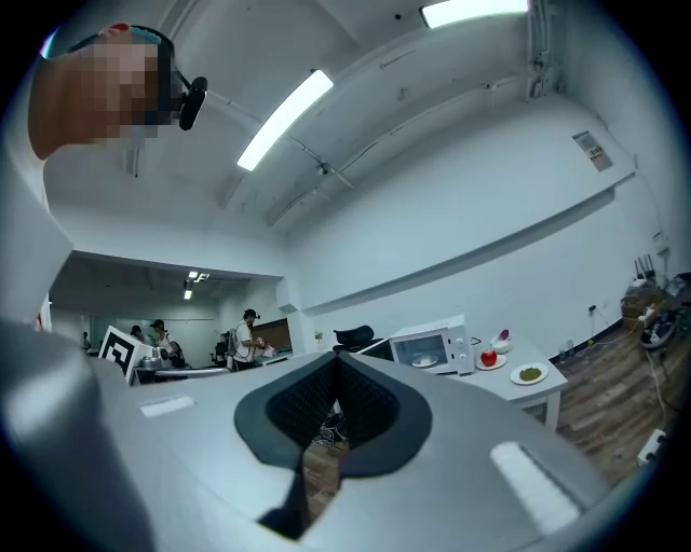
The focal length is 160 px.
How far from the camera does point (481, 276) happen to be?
1.426m

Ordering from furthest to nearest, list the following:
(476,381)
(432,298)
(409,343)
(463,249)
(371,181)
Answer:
(371,181) → (432,298) → (463,249) → (409,343) → (476,381)

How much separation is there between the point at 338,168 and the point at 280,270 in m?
1.922

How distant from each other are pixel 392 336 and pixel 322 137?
7.633ft

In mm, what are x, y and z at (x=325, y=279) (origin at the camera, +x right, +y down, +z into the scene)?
(-285, 91, 2521)

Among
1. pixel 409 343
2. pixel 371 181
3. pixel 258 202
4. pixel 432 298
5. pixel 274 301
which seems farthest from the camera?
pixel 274 301

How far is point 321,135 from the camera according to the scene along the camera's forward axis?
1.678m

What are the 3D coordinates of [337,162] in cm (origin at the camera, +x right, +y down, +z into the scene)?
(-9.3, -162.0, 209.3)

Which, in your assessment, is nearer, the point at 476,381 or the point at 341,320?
the point at 476,381

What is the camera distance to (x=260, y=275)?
255.3 cm

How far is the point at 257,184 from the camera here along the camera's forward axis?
216.6 centimetres

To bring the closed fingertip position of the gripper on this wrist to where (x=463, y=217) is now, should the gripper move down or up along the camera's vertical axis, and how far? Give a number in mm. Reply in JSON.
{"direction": "up", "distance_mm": 653}

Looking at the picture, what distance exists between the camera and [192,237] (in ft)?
5.722

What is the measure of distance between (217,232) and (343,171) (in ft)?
6.835

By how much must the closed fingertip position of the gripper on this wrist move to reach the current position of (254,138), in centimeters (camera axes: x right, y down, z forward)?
(-82.6, -131.7, 103.9)

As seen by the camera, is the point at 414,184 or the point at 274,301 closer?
the point at 414,184

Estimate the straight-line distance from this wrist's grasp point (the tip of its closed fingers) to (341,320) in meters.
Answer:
2.437

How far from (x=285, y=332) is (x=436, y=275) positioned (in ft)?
9.526

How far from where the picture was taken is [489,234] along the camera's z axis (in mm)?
1283

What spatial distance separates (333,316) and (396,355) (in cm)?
176.8

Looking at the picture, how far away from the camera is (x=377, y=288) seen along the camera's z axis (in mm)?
2141

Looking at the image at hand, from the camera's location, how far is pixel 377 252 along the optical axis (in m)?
2.032

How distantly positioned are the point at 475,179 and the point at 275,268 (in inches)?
123.77

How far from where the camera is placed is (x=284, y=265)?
9.612ft

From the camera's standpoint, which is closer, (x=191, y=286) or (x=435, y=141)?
(x=435, y=141)

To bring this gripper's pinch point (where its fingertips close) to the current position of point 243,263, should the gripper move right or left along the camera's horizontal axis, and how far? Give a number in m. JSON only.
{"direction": "left", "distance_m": 1.552}

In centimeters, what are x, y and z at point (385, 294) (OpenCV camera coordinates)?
(54.5, 27.2, 206.2)
